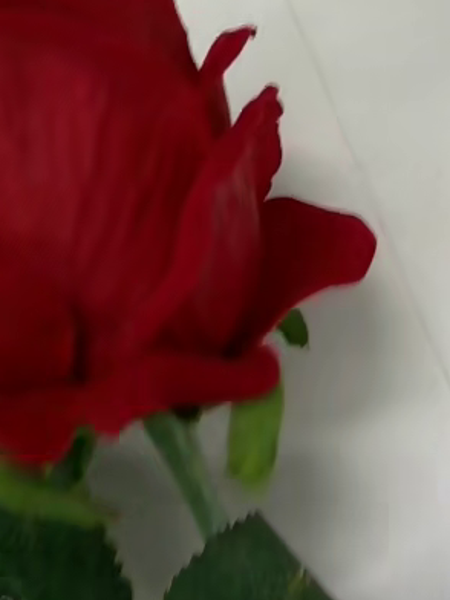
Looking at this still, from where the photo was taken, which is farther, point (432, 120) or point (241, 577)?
point (432, 120)

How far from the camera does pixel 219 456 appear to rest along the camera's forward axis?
0.128m

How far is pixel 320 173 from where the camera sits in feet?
0.455

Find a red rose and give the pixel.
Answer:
(80, 213)

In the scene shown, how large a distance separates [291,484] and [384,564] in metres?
0.025

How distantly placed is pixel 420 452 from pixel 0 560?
0.085 metres

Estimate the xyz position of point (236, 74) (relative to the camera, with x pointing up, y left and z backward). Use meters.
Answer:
(0.054, -0.003, -0.140)

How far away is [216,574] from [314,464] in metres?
0.038

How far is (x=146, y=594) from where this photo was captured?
12.5cm

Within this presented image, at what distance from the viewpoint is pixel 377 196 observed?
0.139m

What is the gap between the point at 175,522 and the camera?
127 mm

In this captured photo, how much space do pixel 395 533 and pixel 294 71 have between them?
0.107m

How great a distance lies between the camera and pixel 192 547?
127 mm

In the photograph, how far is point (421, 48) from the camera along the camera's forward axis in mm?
145

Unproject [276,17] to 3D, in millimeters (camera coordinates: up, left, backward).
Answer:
(70, -13, -143)

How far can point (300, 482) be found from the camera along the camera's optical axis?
0.129m
